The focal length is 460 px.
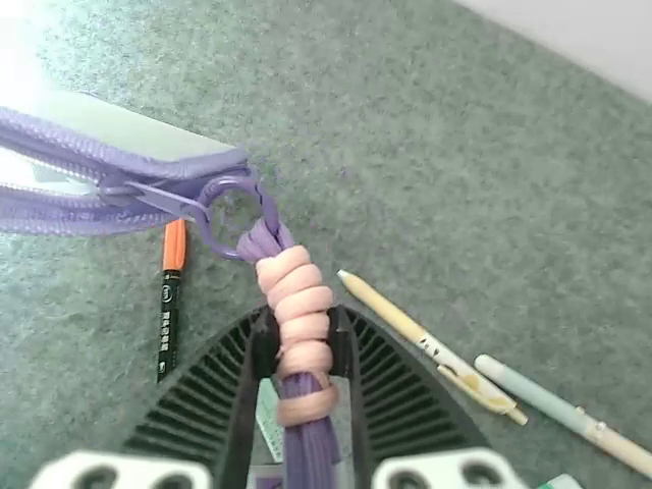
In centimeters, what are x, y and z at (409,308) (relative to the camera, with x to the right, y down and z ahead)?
(4.9, 4.2, 30.4)

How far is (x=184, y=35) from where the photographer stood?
382 mm

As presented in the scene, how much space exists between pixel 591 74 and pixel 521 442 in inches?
12.27

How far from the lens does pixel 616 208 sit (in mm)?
346

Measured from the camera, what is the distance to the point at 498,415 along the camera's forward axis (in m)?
0.28

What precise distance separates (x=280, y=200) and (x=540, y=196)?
7.62 inches

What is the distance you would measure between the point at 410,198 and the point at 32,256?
0.26 metres

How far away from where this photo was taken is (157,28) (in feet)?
1.26

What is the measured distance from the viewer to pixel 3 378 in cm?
27.0

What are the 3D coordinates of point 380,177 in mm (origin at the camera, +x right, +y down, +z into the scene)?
(33, -50, 342)

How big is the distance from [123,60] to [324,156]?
0.593ft

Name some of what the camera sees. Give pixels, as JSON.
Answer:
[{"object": "purple zip ring", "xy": [229, 214]}, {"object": "pink cord", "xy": [293, 295]}]

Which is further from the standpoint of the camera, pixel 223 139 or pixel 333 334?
pixel 223 139

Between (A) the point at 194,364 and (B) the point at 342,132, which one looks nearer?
(A) the point at 194,364

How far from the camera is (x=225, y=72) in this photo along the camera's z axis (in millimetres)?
369

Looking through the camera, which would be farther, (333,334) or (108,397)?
(108,397)

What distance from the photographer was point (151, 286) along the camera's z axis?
0.975 feet

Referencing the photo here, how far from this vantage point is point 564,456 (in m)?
0.27
